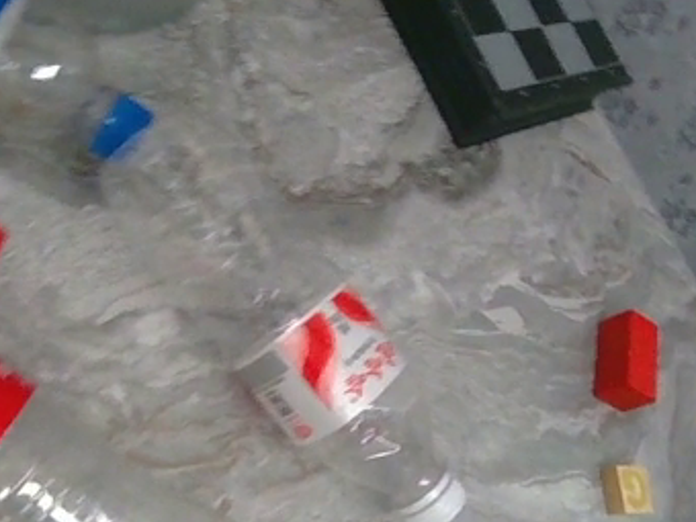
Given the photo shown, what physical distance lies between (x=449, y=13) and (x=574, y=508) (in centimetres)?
32.5

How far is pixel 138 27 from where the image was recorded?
43.1cm

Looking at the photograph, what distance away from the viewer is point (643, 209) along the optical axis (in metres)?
0.652

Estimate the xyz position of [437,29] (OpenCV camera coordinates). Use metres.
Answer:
(0.058, -0.151, 0.535)

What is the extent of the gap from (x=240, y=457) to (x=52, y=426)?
10.6 centimetres

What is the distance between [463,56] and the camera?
1.728 ft

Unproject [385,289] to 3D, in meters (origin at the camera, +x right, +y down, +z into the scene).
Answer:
(0.022, 0.017, 0.464)

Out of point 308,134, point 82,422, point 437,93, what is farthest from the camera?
point 437,93

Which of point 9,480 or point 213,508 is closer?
point 9,480

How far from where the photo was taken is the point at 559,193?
595mm

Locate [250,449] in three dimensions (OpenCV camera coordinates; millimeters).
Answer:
(-46, 90, 378)

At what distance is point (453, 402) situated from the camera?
0.460 metres

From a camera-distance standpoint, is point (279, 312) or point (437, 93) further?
point (437, 93)

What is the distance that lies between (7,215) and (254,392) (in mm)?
134

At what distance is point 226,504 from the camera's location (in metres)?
0.361

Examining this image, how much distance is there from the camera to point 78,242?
371 millimetres

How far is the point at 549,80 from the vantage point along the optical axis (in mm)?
568

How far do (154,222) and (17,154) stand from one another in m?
0.069

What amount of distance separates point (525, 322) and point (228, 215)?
212mm

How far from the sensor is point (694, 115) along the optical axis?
69.9cm

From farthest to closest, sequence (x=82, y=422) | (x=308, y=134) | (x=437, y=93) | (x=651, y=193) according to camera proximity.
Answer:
(x=651, y=193)
(x=437, y=93)
(x=308, y=134)
(x=82, y=422)

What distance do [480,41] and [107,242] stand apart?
0.290 m

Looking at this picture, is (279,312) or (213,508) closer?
(213,508)
